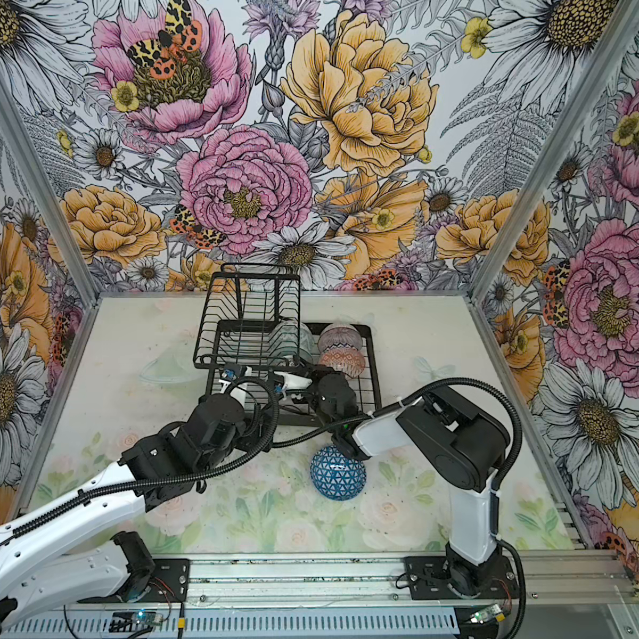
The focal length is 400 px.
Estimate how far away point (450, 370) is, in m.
1.073
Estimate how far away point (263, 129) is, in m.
0.905
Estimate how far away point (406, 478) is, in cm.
88.1
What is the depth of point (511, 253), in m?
1.117
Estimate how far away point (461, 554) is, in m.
0.649
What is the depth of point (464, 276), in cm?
124.8
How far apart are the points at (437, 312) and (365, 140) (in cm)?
56.4
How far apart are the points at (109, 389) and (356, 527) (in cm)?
66.7
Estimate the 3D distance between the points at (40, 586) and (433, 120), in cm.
109.0
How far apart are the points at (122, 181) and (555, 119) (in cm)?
100.1
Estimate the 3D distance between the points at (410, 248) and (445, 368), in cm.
35.2
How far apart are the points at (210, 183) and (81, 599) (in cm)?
91.3
